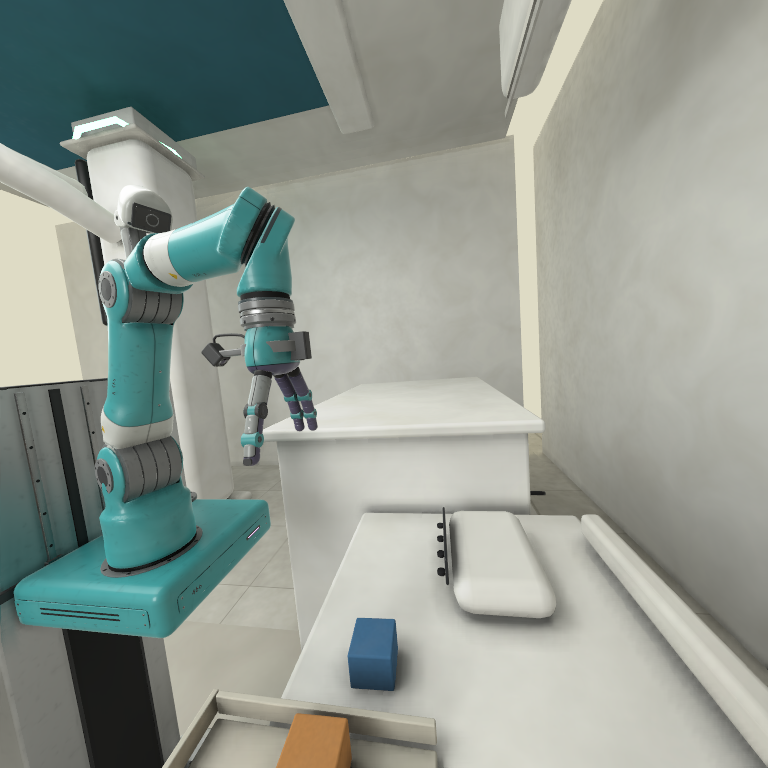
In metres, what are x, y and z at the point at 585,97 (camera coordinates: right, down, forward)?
(1.381, -1.964, 2.071)

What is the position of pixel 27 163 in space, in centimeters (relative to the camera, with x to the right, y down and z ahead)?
(-189.5, -117.2, 160.6)

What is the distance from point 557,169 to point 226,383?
13.297 feet

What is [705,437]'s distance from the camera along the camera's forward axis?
1.30 metres

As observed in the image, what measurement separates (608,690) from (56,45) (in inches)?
136.22

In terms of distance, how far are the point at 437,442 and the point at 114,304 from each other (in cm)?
71.5

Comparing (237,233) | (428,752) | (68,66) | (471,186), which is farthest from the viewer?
(471,186)

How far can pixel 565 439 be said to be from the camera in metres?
2.77

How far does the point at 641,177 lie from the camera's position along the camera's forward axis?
62.35 inches

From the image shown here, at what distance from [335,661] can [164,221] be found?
878 millimetres

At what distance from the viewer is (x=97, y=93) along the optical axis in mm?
2052

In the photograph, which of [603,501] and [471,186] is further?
[471,186]

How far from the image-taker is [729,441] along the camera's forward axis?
3.911ft

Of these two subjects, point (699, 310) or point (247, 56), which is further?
point (247, 56)

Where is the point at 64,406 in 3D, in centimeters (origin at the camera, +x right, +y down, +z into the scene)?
(-60.7, 4.3, 57.4)

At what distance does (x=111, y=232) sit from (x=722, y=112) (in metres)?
3.21

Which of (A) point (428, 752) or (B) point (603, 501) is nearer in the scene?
(A) point (428, 752)

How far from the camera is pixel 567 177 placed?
2408mm

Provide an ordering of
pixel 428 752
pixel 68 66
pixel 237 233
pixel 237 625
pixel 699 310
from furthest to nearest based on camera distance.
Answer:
pixel 68 66 > pixel 237 625 > pixel 699 310 > pixel 428 752 > pixel 237 233

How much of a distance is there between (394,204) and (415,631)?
11.544ft

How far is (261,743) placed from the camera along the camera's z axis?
34.6 cm

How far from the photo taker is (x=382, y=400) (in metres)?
1.26

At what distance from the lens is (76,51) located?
177.8 cm
